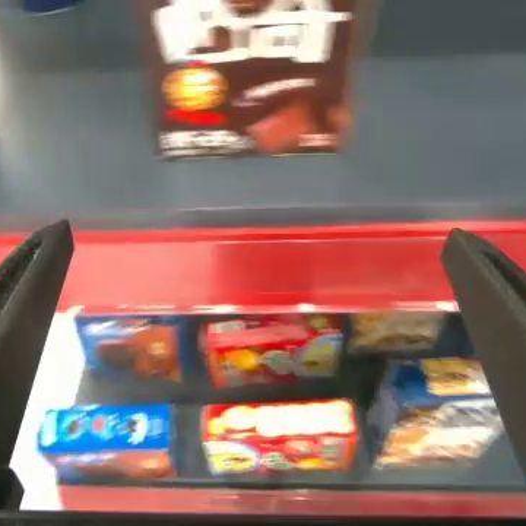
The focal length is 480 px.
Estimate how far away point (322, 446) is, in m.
0.472
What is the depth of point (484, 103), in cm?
25.2
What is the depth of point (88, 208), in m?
0.220
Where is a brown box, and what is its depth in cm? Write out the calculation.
Location: (249, 81)
Edge pixels: (151, 79), (347, 79)
Apparent size = 347 - 151 = 196 px
Physical size ≈ 8.4 cm
Distance from the camera = focal length · physical size / apparent size = 480 · 8.4 / 196 = 20.6 cm
